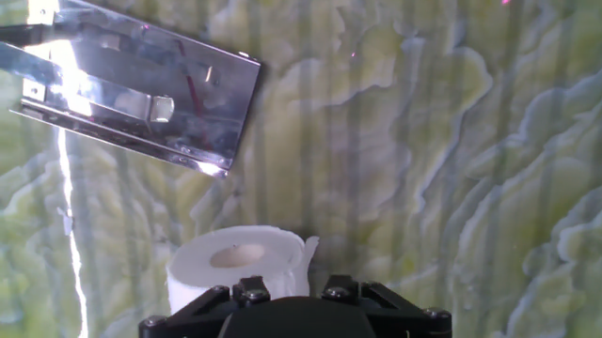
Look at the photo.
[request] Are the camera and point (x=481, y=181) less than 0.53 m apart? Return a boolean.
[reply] True
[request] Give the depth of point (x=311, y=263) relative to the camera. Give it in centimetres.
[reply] Around 38.5 cm.
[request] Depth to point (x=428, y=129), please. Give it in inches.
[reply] About 13.8 in.
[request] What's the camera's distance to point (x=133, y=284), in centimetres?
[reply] Close to 39.8 cm.
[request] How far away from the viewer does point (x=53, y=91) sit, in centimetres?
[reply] 35.0 cm or so.
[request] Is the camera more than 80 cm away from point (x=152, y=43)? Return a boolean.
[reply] False
